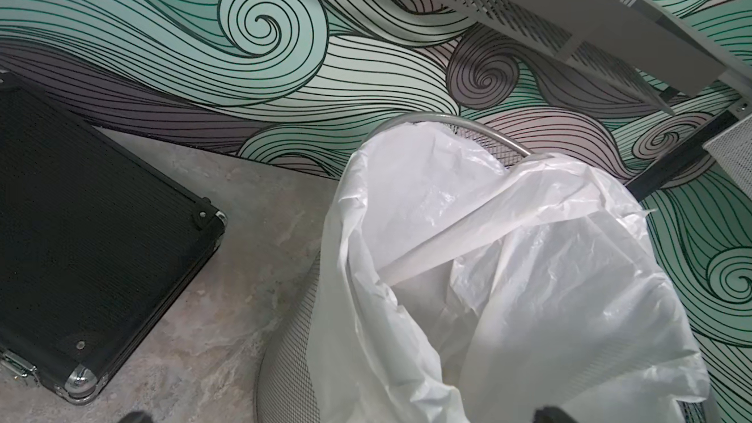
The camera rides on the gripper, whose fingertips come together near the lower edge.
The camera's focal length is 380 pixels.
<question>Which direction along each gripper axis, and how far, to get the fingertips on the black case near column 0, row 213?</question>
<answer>30.1 cm to the left / 6.9 cm down / 23.3 cm forward</answer>
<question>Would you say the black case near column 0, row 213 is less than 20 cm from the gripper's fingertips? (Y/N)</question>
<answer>N</answer>
